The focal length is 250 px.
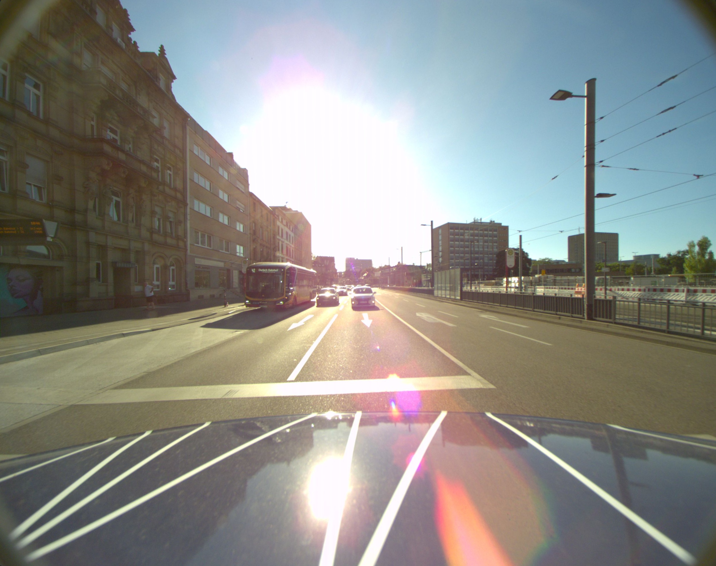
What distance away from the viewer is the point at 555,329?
10.0m

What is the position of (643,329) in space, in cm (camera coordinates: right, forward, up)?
(961, 852, -147)

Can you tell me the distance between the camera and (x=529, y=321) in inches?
469

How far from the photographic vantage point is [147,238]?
735 inches

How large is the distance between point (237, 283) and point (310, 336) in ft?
93.3

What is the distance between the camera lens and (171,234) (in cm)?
2215

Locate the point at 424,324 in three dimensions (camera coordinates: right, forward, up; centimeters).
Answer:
(296, 1134, -174)

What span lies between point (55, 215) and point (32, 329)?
7.01 metres

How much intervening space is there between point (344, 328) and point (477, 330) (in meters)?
5.27

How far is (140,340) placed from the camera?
26.4 ft

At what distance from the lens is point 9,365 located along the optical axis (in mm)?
5189

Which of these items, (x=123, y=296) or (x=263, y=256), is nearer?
(x=123, y=296)

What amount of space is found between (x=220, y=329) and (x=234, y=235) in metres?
25.7

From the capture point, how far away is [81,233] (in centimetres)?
1416

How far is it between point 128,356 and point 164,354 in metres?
0.70

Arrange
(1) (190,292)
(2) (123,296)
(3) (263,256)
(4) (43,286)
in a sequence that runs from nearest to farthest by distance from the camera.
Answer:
(4) (43,286) → (2) (123,296) → (1) (190,292) → (3) (263,256)

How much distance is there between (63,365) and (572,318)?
15.5 metres

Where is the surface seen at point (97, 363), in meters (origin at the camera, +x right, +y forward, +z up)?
(-5.91, 5.66, -1.76)

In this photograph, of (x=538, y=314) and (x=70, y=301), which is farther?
(x=70, y=301)

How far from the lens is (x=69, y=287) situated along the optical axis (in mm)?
13760

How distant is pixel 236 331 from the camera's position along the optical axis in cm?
995

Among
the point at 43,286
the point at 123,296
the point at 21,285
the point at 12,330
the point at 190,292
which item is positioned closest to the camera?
the point at 12,330

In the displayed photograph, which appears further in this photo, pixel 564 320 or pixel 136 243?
pixel 136 243
